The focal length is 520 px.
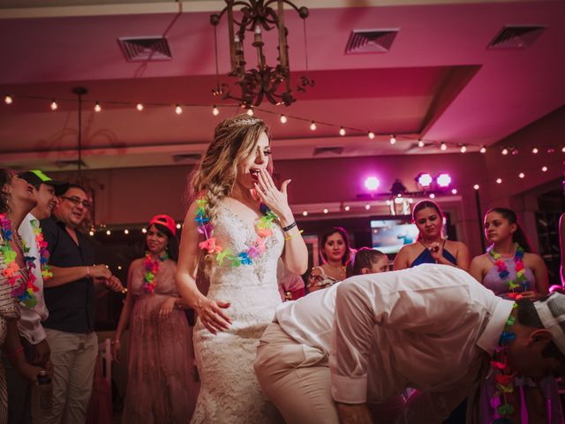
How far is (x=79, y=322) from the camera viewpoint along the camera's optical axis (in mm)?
3219

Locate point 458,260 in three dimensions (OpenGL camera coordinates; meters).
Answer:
(1.37, -0.38, -4.06)

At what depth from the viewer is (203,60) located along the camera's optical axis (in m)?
4.61

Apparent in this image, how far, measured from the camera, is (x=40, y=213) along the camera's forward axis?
3.26 m

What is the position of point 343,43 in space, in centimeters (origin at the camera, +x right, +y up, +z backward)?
(52, 143, -444)

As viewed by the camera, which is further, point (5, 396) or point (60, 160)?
point (60, 160)

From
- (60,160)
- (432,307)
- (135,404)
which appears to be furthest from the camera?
(60,160)

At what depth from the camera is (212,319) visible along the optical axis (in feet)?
5.37

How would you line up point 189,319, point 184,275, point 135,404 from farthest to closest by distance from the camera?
1. point 189,319
2. point 135,404
3. point 184,275

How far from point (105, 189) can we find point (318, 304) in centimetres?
698

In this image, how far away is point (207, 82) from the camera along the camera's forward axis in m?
5.85

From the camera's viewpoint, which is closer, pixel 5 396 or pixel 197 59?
pixel 5 396

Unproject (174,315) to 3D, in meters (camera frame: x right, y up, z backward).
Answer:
(-0.87, -0.84, -4.21)

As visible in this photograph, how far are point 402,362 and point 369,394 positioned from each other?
14 centimetres

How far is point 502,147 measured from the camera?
7.48 metres

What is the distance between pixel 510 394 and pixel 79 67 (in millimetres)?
4252

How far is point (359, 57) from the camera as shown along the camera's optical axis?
471cm

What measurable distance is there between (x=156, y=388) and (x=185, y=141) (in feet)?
13.1

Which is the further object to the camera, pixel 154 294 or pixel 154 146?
pixel 154 146

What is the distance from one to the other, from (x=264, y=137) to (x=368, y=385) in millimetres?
1003

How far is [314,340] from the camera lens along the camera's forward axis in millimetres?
1501

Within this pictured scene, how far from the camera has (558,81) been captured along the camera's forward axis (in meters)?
5.43

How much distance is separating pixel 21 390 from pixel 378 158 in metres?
6.45
